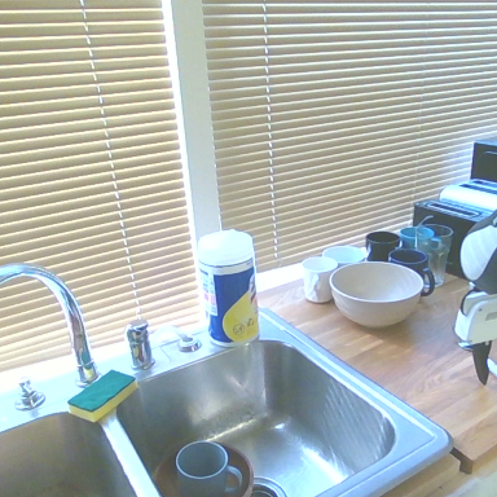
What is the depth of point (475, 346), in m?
0.84
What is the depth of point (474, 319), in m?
0.79
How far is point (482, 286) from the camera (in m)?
0.67
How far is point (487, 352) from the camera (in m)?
0.83
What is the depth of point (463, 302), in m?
0.79
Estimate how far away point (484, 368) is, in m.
0.84
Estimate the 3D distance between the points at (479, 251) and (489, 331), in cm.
20.9
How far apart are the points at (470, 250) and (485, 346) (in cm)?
23.1
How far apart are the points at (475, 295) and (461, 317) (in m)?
0.04
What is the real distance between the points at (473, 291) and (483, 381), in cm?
17.9
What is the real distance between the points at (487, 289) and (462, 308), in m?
0.13
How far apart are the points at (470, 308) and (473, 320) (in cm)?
1.9
